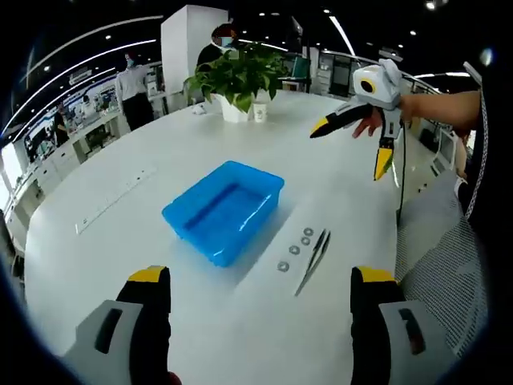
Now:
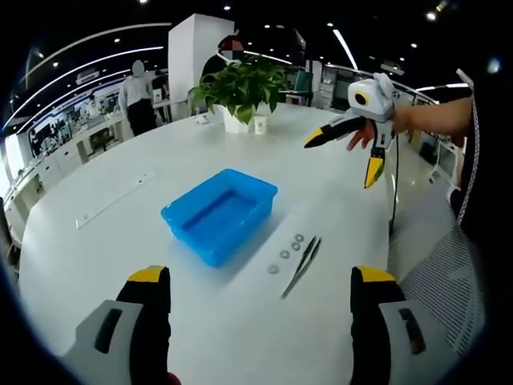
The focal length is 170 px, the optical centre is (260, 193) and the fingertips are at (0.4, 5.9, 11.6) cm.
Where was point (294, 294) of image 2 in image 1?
[305, 291]
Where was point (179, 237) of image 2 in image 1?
[182, 237]
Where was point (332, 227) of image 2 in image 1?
[340, 219]
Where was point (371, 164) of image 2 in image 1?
[380, 154]
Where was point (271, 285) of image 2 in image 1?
[281, 283]
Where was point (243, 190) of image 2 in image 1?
[247, 183]
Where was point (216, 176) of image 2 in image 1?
[218, 169]
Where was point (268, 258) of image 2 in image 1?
[278, 255]
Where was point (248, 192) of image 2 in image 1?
[253, 184]
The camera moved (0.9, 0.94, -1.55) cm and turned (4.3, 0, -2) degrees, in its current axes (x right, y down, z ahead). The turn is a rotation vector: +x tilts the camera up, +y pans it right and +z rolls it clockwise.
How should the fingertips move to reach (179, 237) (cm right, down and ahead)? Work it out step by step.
Match in image 1: (182, 237)
Lens distortion: too large to triangulate
Depth by eye ≈ 24.3 cm
Right of the camera ≈ -12.9 cm
Down from the camera ≈ 7.0 cm
From the fingertips = (right, down, depth) - fingertips = (-12.9, 7.0, 24.3) - (0.4, 5.9, 11.6) = (-13.3, 1.1, 12.7) cm
Between the fingers? no
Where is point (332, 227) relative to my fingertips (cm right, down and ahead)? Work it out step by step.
Match in image 1: (340, 219)
Lens distortion: small
With the camera's turn undone = (340, 219) rotated by (-4.3, 0, 2) degrees = (340, 235)
Parallax in x = 340 - 332 = 8 px, too small to triangulate
Depth by eye ≈ 28.9 cm
Right of the camera ≈ 13.3 cm
Down from the camera ≈ 6.2 cm
From the fingertips = (right, down, depth) - fingertips = (13.3, 6.2, 28.9) - (0.4, 5.9, 11.6) = (12.9, 0.3, 17.3) cm
Between the fingers? no
